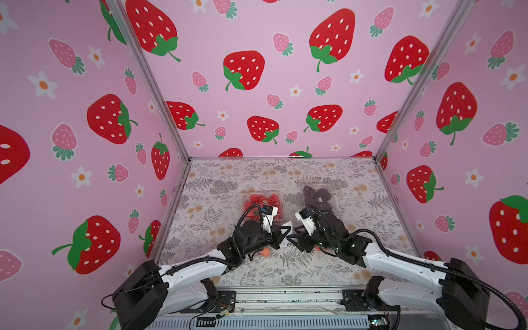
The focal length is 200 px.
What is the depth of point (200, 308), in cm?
63.9
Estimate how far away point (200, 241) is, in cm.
91.2
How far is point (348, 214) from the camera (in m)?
0.997
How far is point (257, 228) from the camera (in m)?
0.617
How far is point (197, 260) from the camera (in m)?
0.517
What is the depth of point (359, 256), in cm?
57.0
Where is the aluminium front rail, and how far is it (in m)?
(258, 308), 0.746 m
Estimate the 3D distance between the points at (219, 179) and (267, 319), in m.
0.706
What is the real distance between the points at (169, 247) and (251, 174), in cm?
54.3
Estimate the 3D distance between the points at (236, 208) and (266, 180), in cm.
23.1
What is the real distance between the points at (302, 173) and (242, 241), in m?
0.669
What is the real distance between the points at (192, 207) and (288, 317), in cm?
65.6
